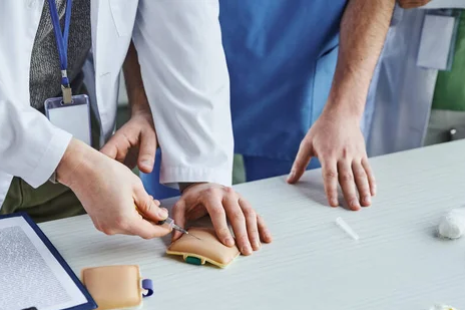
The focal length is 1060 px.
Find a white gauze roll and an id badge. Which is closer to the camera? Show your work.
White gauze roll: at (464, 218), depth ≈ 142.6 cm
Id badge: at (438, 40), depth ≈ 196.5 cm
Compare the depths: 142.6 < 196.5
Closer: white gauze roll
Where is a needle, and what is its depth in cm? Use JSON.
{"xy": [172, 226], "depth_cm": 142.5}
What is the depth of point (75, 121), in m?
1.522
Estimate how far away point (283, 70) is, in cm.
189.9
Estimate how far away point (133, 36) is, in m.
1.625
